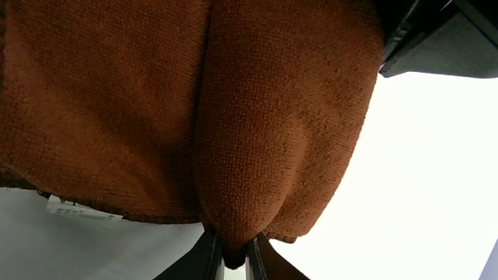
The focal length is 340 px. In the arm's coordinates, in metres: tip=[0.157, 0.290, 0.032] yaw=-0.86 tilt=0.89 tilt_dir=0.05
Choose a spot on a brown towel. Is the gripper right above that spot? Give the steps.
Brown towel: at (165, 101)
Going straight down, the gripper lands at: (205, 217)
Gap right in the image: about -0.031 m
Gap up in the image: about 0.054 m
Image right, in the arm's axes = (cos(yaw), sin(yaw)) = (cos(-0.86), sin(-0.86)) = (0.652, -0.758)
Image up, in the arm's axes = (-sin(yaw), cos(yaw)) = (0.758, 0.652)
Move = gap right * image right + gap up * image up = -0.031 * (0.652, -0.758) + 0.054 * (0.758, 0.652) = (0.021, 0.059) m
New position = tip + move = (0.157, 0.290) + (0.021, 0.059) = (0.178, 0.349) m
Length of the move = sqrt(0.021^2 + 0.059^2) = 0.063 m
Lined up (within 0.02 m)? 0.063 >= 0.02, so no
